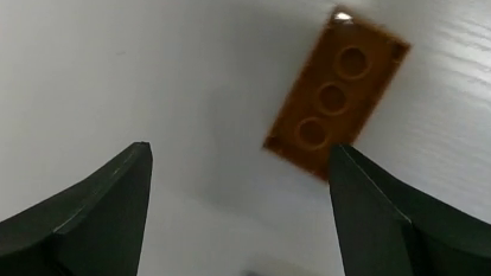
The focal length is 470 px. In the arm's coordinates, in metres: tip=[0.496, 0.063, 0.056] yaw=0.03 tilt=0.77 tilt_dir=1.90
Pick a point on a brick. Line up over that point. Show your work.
Brick: pixel (338, 98)
Where the gripper would land: (271, 124)
Offset right in the picture ~ 0.026 m
Offset up in the picture ~ 0.011 m
Picture right, in the arm's axes = (cos(yaw), sin(yaw)) = (cos(0.03), sin(0.03)) = (1.000, 0.030)
Picture up, in the arm's axes = (-sin(yaw), cos(yaw)) = (-0.030, 1.000)
Move = offset right * picture right + offset up * picture up = 0.026 * (1.000, 0.030) + 0.011 * (-0.030, 1.000) = (0.026, 0.012) m
Target = tip + move = (0.496, 0.063) + (0.026, 0.012) = (0.522, 0.075) m
Distance to move = sqrt(0.026**2 + 0.012**2) = 0.029 m
Lined up already (within 0.02 m)? 0.029 >= 0.02, so no
